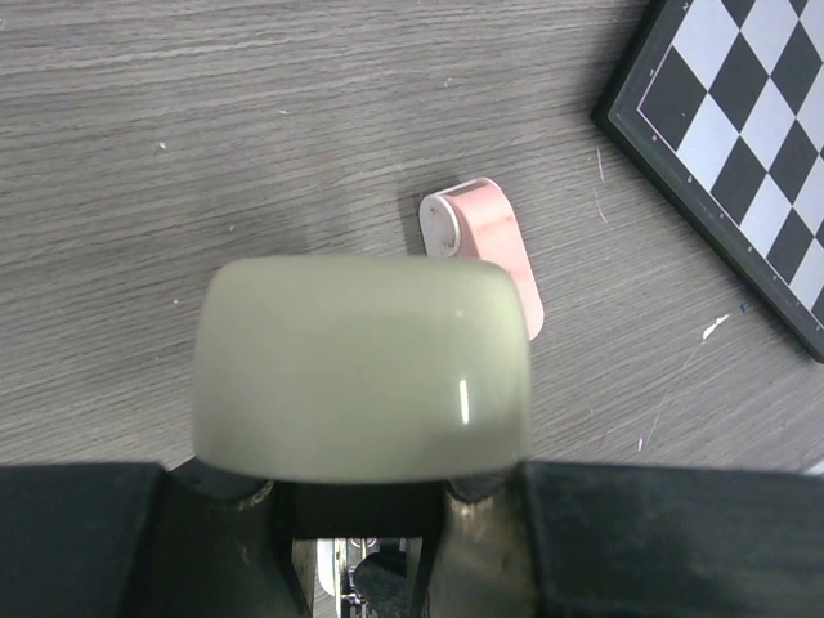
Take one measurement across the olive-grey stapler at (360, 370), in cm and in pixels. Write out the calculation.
True size: about 5.6 cm
Edges: (193, 370), (529, 370)
Size in pixels = 529 - 193 = 336 px
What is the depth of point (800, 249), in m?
0.336
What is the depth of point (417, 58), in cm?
22.0
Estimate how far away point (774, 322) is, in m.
0.376
